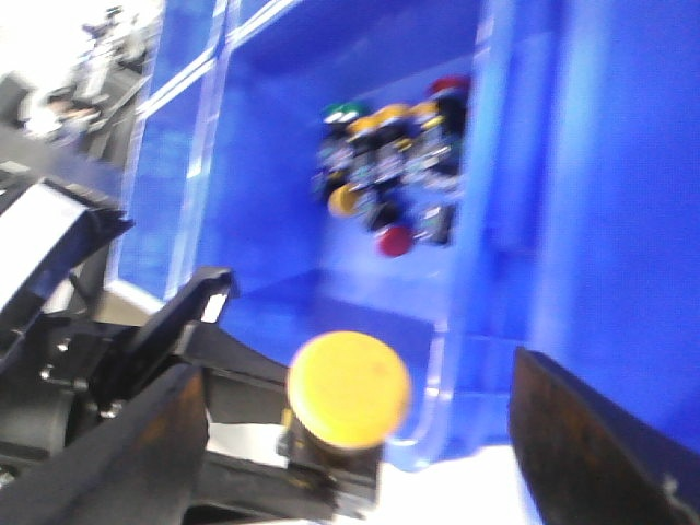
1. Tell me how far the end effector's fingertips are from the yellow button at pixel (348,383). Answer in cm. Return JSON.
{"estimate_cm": 4.8}
